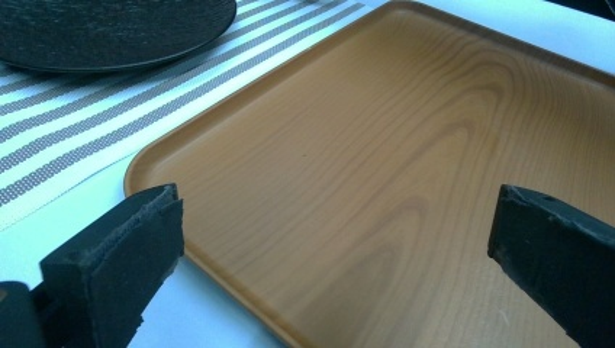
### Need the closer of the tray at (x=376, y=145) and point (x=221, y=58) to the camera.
Should be the tray at (x=376, y=145).

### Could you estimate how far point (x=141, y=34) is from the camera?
Around 27 cm.

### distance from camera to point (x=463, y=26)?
Roughly 35 cm from the viewpoint.

